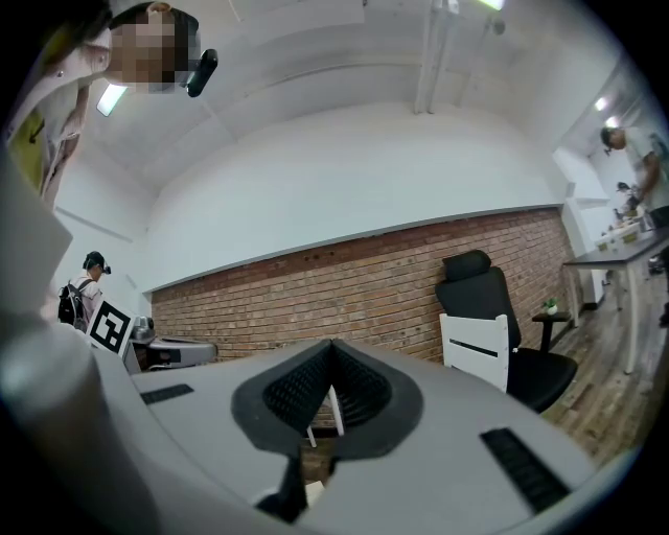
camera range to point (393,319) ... 0.96 m
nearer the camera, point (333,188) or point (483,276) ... point (483,276)
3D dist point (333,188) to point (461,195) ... 0.97 m
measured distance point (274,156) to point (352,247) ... 1.16 m
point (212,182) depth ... 1.36 m
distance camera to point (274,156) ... 1.28 m
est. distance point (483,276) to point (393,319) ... 0.65 m
